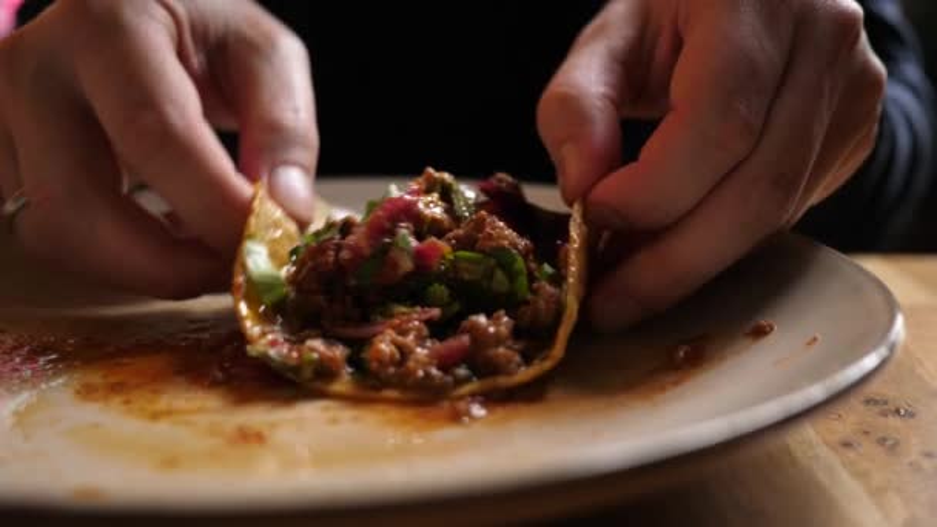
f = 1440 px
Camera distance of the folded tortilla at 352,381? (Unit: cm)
Roughly 37.5 cm.
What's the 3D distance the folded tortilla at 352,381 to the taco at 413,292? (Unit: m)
Straight line: 0.038 m.
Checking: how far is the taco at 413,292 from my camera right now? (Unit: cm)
About 40.2 cm.
